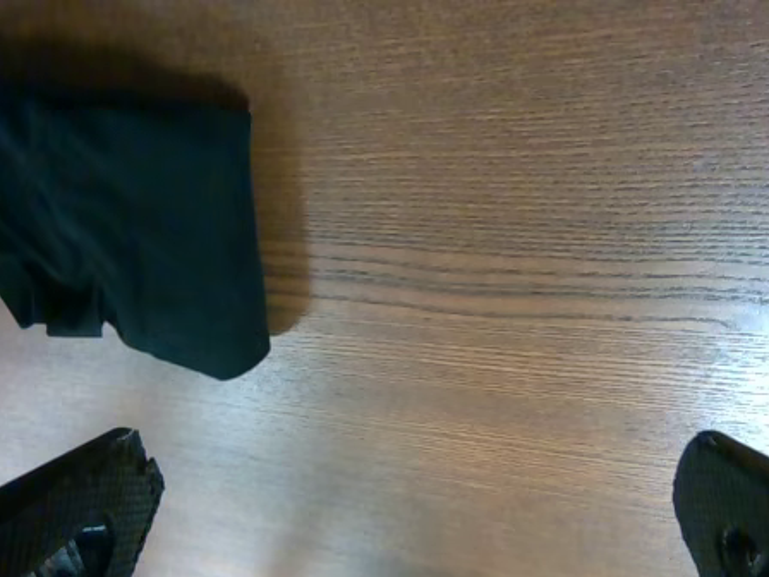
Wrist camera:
**Question:** Relative to the gripper, is the cloth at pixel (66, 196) on the left?
**Answer:** Yes.

**Question:** Does the hand have to go higher or lower in its camera image to point at the cloth?
**Answer:** Up.

**Question:** How far away from the viewer does the cloth sit?
**Answer:** 9.5 inches.

